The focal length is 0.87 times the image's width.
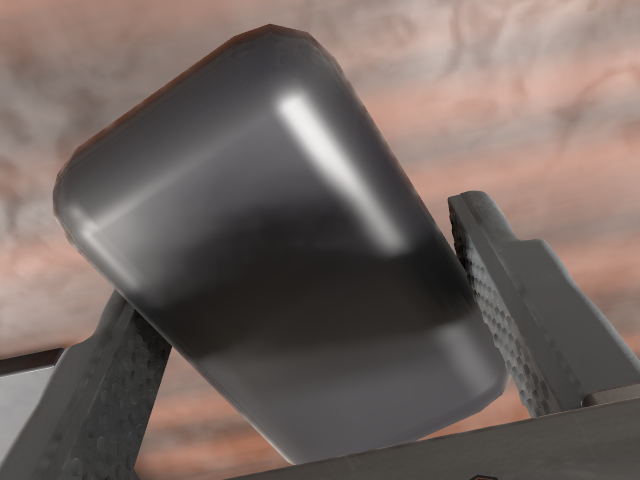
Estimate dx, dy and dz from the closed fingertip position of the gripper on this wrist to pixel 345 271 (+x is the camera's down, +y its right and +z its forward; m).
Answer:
(0.000, 0.009, -0.033)

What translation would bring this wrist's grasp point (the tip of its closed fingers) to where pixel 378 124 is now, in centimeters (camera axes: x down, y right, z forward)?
(-6.6, 3.4, 13.4)

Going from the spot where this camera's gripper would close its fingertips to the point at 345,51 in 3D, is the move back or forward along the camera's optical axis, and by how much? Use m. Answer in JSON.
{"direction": "forward", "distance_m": 0.116}

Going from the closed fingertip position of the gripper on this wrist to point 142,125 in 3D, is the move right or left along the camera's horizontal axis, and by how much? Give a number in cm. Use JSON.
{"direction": "left", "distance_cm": 3.1}

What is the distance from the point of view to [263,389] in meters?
0.137

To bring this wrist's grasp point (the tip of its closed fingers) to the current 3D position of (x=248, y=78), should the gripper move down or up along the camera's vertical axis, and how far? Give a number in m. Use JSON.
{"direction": "up", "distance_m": 0.036}

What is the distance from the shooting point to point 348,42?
268mm

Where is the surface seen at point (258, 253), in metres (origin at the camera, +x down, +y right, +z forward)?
(0.003, -0.013, 0.118)

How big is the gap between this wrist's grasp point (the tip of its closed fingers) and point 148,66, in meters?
0.167

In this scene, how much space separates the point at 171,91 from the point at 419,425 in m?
0.101

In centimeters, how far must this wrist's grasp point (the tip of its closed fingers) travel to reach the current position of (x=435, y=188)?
17.0

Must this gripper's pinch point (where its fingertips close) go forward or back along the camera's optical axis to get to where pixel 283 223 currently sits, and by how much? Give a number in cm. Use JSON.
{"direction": "back", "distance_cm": 3.9}

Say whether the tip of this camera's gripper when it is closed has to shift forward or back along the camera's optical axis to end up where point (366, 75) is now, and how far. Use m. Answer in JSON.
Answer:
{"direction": "forward", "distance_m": 0.121}

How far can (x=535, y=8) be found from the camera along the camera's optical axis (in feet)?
0.863

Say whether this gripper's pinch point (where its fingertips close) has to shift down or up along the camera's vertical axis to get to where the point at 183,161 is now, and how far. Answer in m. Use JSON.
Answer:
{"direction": "up", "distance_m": 0.022}

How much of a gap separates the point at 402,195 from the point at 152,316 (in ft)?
0.205

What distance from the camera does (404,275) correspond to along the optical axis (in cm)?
12.3

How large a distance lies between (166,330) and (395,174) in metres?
0.063

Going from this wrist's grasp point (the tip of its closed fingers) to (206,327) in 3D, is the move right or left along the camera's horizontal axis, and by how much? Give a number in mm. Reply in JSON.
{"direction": "left", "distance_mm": 22}

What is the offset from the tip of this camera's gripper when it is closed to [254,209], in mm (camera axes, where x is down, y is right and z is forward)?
(-12, -9, -41)
